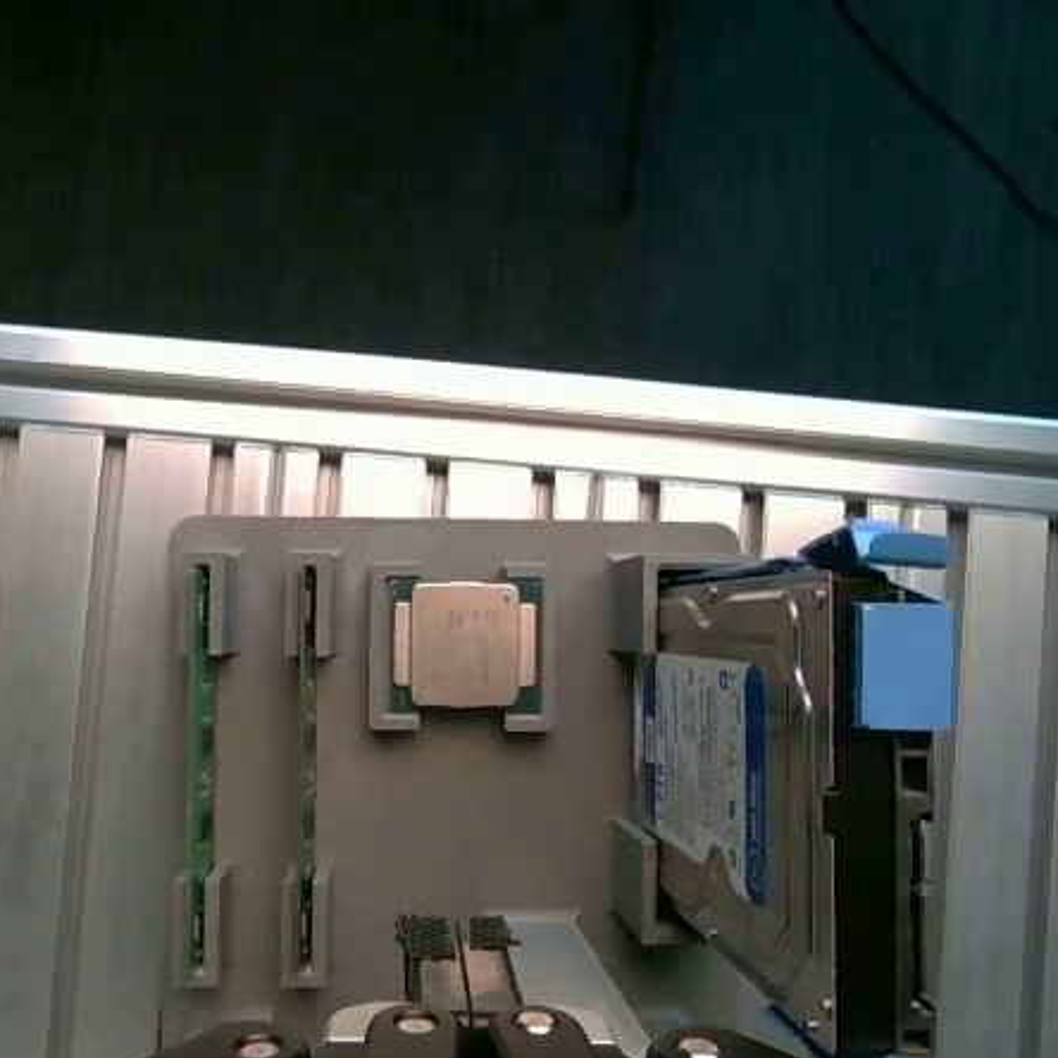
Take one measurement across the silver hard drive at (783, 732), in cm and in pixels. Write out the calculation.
True size: about 10.2 cm
Endpoints: (783, 570), (783, 1016)
Size in pixels = 1016 - 570 = 446 px
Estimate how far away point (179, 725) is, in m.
0.34
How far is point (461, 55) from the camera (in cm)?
124.9
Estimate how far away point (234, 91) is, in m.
1.23
